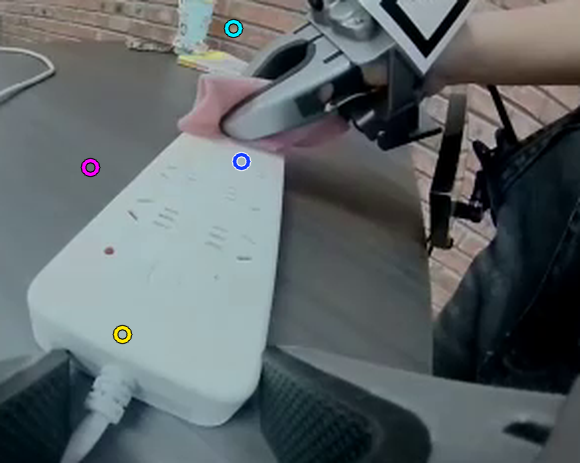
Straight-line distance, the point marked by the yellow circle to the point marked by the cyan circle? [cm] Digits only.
88.8
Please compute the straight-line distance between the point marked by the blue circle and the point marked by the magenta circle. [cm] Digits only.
11.3
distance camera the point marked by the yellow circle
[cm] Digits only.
8.1
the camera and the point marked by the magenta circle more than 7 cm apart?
Yes
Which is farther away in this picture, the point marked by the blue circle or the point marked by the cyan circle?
point marked by the cyan circle
